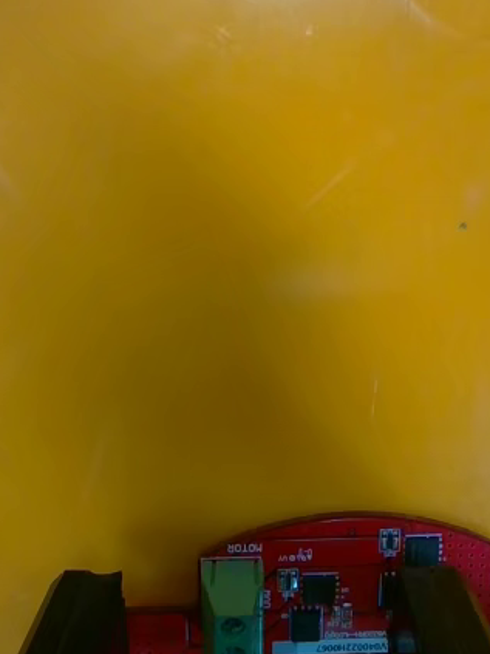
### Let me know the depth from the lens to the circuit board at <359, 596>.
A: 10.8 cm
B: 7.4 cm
A

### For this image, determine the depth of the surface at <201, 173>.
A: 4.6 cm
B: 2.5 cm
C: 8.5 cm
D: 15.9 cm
C

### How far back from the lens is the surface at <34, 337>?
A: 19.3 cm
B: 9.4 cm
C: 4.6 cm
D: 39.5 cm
B

